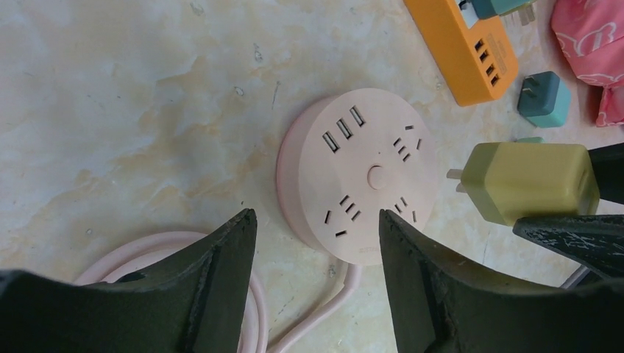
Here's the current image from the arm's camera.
Q1. Moving sideways at a steady speed, the orange power strip would exit the picture slowest by heading which way, right or left? Return JSON.
A1. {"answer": "left"}

Q2. In a NumPy image array indexed as img[row, col] with row 0 at the top, is the row index of the orange power strip larger than that of the yellow plug @ (525, 179)? Return JSON.
A2. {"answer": "no"}

Q3. If this photo were rotated 90 degrees clockwise, would the orange power strip end up nearer the bottom or top? Return JSON.
A3. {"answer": "bottom"}

Q4. Scanning the photo bottom row first and moving up, which gets encountered earlier, the orange power strip or the yellow plug @ (525, 179)? Return JSON.
A4. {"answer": "the yellow plug"}

